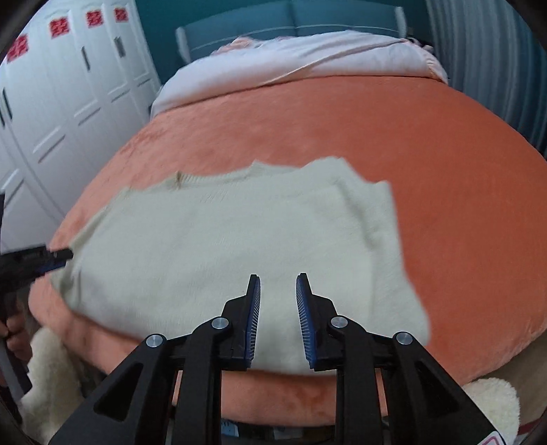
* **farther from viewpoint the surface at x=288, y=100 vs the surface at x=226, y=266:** The surface at x=288, y=100.
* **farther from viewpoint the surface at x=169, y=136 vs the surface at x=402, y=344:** The surface at x=169, y=136.
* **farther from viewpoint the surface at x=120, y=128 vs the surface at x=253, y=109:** The surface at x=120, y=128.
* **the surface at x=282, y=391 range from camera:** 14 cm.
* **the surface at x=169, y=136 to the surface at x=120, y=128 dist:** 118 cm.
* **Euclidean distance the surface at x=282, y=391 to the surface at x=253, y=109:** 67 cm.
